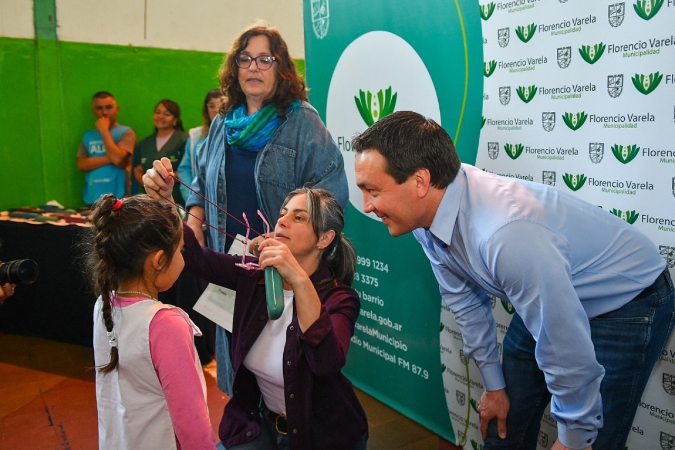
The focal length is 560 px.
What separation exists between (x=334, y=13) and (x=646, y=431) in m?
2.60

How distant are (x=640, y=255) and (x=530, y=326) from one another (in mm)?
413

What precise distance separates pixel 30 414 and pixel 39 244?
136 centimetres

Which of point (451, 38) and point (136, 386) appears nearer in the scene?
point (136, 386)

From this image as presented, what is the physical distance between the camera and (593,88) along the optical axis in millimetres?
2041

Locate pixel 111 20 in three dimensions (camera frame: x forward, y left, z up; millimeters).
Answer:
(5930, 2379, 2144)

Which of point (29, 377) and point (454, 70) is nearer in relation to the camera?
point (454, 70)

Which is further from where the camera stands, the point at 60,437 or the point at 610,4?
the point at 60,437

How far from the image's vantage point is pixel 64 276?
4.12 m

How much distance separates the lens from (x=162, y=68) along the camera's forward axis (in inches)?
247

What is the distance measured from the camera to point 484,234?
154cm

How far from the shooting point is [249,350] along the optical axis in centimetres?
186

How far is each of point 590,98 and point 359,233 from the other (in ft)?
5.27

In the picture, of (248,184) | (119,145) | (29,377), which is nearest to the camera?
(248,184)

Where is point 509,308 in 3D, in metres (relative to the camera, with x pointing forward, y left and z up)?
(2.48, -0.75, -0.37)

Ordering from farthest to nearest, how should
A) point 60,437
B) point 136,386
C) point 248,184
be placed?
point 60,437 → point 248,184 → point 136,386

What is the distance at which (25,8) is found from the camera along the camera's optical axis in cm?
548

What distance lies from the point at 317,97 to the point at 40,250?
238 cm

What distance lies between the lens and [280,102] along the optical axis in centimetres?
232

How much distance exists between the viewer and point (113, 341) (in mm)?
1478

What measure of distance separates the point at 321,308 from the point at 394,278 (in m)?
1.58

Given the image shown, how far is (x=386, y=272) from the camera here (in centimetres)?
320

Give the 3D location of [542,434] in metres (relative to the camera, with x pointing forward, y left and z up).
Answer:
(2.45, -0.89, -0.91)
